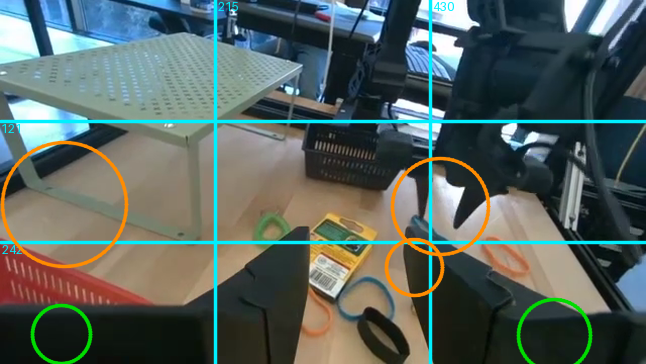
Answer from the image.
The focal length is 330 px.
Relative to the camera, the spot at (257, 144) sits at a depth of 0.57 m.
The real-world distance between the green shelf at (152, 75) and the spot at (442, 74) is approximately 0.77 m.
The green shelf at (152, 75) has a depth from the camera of 0.37 m.
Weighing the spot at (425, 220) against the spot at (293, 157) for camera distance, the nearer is the spot at (425, 220).
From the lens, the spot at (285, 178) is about 0.49 m away.
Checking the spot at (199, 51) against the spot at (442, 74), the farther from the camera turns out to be the spot at (442, 74).
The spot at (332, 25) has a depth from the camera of 0.86 m.
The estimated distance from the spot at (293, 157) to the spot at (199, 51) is 0.21 m.
